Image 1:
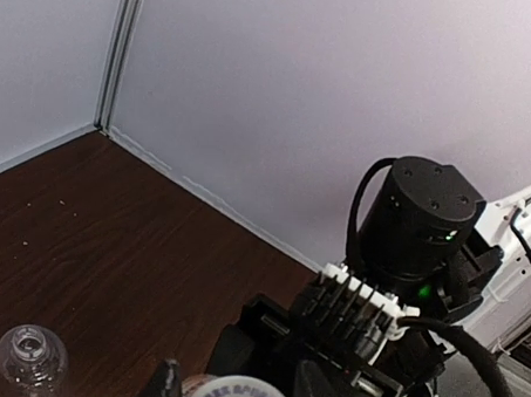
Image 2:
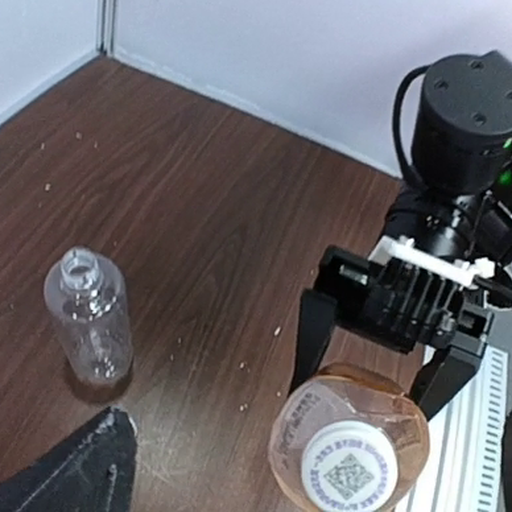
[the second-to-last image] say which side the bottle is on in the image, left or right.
left
